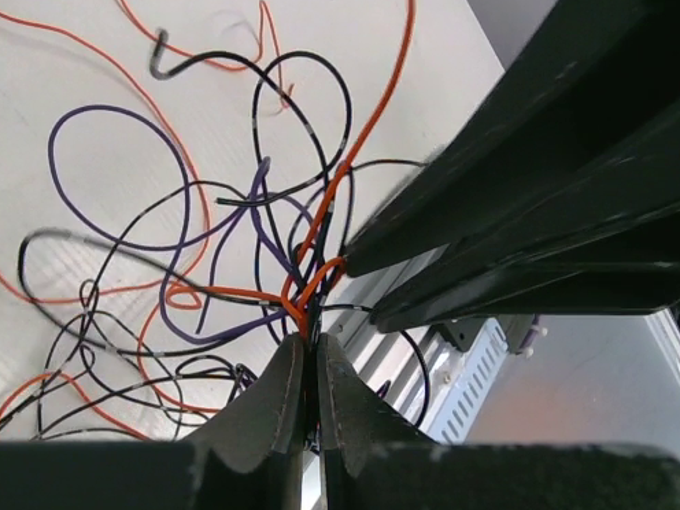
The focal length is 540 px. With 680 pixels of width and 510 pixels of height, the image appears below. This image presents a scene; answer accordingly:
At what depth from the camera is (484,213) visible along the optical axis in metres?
0.125

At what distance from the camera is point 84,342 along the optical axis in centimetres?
26.5

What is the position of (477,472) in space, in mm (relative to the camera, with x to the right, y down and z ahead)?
(8, 13, 32)

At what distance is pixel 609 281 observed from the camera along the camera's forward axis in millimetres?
143

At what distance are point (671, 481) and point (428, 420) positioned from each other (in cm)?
41.1

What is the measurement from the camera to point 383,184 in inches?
17.96

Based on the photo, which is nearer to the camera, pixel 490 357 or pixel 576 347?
pixel 490 357

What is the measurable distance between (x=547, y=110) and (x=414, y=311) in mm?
55

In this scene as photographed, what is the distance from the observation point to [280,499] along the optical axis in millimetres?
64

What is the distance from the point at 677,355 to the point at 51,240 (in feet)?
2.853

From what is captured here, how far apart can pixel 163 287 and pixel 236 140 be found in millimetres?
117

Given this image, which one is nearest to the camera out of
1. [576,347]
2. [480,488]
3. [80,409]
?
[480,488]

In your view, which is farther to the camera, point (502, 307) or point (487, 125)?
point (502, 307)

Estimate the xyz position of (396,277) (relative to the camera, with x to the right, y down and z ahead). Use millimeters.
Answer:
(46, 19, 441)

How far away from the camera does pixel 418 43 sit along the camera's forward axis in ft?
1.781

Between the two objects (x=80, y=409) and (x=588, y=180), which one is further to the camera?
(x=80, y=409)

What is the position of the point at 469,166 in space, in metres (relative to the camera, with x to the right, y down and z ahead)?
(0.029, -0.019, 0.122)

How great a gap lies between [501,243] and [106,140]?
0.251 meters

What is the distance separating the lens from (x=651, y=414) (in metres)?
0.710

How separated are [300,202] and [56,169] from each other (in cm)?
16.4

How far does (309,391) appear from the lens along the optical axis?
122 mm

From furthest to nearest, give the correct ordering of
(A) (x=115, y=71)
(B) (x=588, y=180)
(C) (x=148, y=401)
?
(A) (x=115, y=71) > (C) (x=148, y=401) > (B) (x=588, y=180)

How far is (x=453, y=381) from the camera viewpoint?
1.487ft
